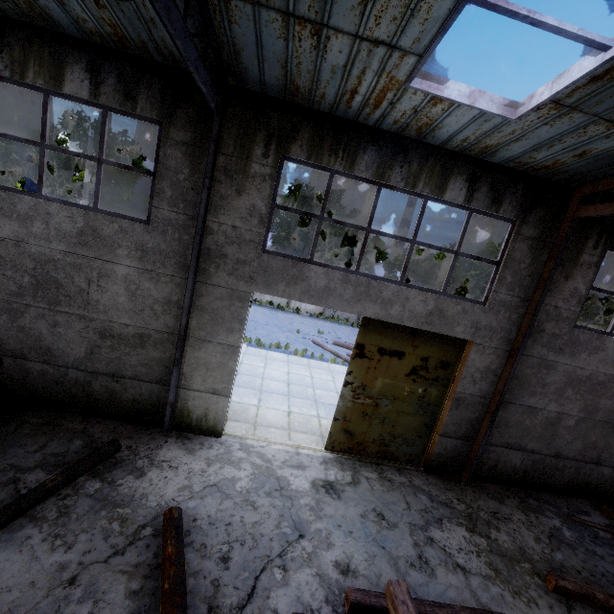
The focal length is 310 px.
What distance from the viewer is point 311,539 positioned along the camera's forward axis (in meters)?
5.73

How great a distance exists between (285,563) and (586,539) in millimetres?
7624

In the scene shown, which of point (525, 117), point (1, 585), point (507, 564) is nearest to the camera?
point (1, 585)

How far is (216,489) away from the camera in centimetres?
630

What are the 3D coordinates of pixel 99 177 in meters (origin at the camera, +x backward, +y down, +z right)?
(-6.37, -2.68, -4.31)

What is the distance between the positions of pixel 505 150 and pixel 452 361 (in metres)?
4.92

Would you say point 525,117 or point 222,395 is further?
point 222,395

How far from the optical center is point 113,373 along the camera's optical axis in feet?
23.8

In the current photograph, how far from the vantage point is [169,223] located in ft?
21.6

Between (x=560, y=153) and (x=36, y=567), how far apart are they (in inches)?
432

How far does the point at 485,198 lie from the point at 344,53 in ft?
14.4

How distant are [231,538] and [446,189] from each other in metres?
8.13

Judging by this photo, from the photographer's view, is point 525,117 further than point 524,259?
No

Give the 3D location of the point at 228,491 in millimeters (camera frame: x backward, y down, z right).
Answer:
(-6324, 3804, -1611)

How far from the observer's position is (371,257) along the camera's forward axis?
29.7m

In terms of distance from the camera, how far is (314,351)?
15.1 m

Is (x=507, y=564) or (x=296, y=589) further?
(x=507, y=564)

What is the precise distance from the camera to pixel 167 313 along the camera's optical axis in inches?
276

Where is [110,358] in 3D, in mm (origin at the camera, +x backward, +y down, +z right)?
(-7156, 1196, -4573)

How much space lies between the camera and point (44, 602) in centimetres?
399

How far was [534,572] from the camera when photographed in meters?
6.22

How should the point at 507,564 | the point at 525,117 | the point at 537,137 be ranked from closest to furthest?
1. the point at 525,117
2. the point at 537,137
3. the point at 507,564

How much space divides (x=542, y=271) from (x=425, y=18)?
6.17 meters
